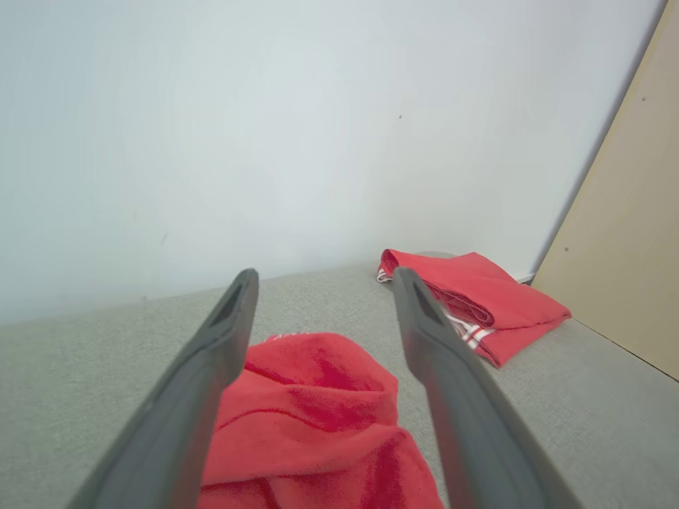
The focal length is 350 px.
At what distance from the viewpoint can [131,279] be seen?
461 mm

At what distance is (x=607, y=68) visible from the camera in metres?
0.901

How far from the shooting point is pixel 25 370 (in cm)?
22.6

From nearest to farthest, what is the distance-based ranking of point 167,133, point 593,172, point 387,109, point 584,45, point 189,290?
point 167,133
point 189,290
point 387,109
point 584,45
point 593,172

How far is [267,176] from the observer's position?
0.519 meters

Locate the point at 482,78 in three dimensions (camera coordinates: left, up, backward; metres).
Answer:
(-0.280, 0.348, -0.695)

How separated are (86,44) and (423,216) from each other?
635 millimetres

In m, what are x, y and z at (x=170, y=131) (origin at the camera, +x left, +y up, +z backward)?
(0.211, 0.154, -0.417)

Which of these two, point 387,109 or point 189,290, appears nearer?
point 189,290

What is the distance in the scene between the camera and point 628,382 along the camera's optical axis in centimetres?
40.5

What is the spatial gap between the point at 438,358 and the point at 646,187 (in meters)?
1.150

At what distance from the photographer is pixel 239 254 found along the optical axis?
0.545 meters

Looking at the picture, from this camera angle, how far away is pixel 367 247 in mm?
709

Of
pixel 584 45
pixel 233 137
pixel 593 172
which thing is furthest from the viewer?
pixel 593 172

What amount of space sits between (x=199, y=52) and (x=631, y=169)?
108.9cm

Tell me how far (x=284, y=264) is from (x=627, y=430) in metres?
0.495

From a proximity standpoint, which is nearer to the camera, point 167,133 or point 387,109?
point 167,133

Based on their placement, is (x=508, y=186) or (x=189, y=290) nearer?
(x=189, y=290)

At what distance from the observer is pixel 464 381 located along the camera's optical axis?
0.071m

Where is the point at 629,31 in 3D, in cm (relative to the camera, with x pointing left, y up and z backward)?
(-72.5, 56.0, -86.9)

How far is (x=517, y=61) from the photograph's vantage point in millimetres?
736

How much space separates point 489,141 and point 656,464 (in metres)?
0.666

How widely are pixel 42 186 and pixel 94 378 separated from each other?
0.863 feet
